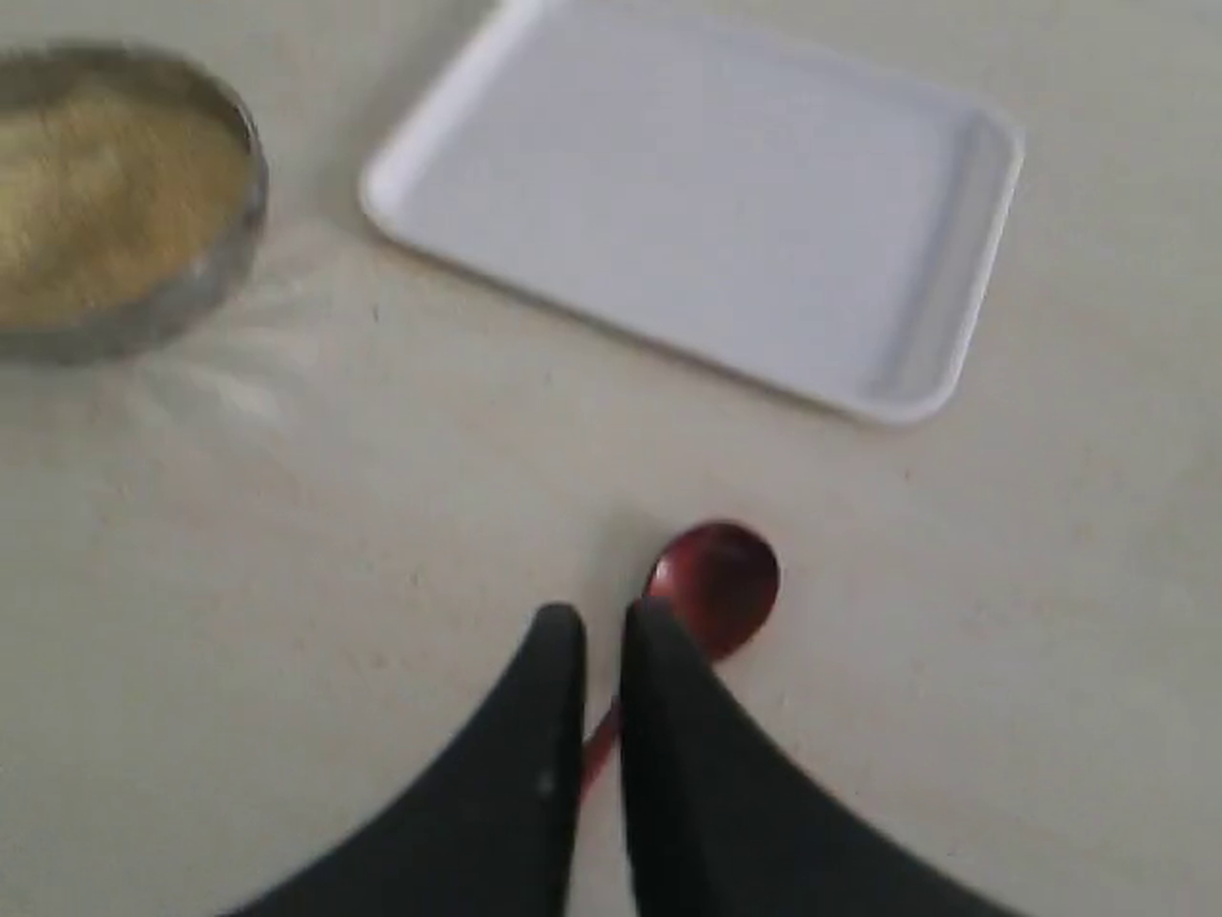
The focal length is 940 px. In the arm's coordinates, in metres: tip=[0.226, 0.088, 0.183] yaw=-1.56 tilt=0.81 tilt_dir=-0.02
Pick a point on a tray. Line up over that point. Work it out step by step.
Tray: at (753, 201)
Going straight down, the gripper lands at: (567, 793)
Gap right in the image ≈ 0.078 m
Gap up in the image ≈ 0.254 m
Image right, in the arm's axes = (cos(yaw), sin(yaw)) = (cos(-1.56), sin(-1.56)) = (0.011, -1.000)
Image up, in the arm's axes = (-sin(yaw), cos(yaw)) = (1.000, 0.011)
Move = gap right * image right + gap up * image up = 0.078 * (0.011, -1.000) + 0.254 * (1.000, 0.011) = (0.255, -0.075) m
New position = tip + move = (0.226, 0.088) + (0.255, -0.075) = (0.481, 0.013) m
Distance to move = sqrt(0.255^2 + (-0.075)^2) = 0.266 m
Lined up before the move (within 0.02 m)? 0.266 >= 0.02, so no
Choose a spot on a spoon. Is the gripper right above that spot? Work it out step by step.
Spoon: at (718, 572)
Going straight down, the gripper lands at: (567, 793)
Gap right in the image ≈ 0.051 m
Gap up in the image ≈ 0.071 m
Image right, in the arm's axes = (cos(yaw), sin(yaw)) = (cos(-1.56), sin(-1.56)) = (0.011, -1.000)
Image up, in the arm's axes = (-sin(yaw), cos(yaw)) = (1.000, 0.011)
Move = gap right * image right + gap up * image up = 0.051 * (0.011, -1.000) + 0.071 * (1.000, 0.011) = (0.072, -0.050) m
New position = tip + move = (0.226, 0.088) + (0.072, -0.050) = (0.298, 0.038) m
Distance to move = sqrt(0.072^2 + (-0.050)^2) = 0.088 m
Lined up (within 0.02 m)? 0.088 >= 0.02, so no
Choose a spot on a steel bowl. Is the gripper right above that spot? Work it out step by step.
Steel bowl: at (35, 75)
Going straight down, the gripper lands at: (567, 793)
Gap right in the image ≈ -0.214 m
Gap up in the image ≈ 0.254 m
Image right, in the arm's axes = (cos(yaw), sin(yaw)) = (cos(-1.56), sin(-1.56)) = (0.011, -1.000)
Image up, in the arm's axes = (-sin(yaw), cos(yaw)) = (1.000, 0.011)
Move = gap right * image right + gap up * image up = -0.214 * (0.011, -1.000) + 0.254 * (1.000, 0.011) = (0.252, 0.217) m
New position = tip + move = (0.226, 0.088) + (0.252, 0.217) = (0.478, 0.305) m
Distance to move = sqrt(0.252^2 + 0.217^2) = 0.333 m
Lined up (within 0.02 m)? 0.333 >= 0.02, so no
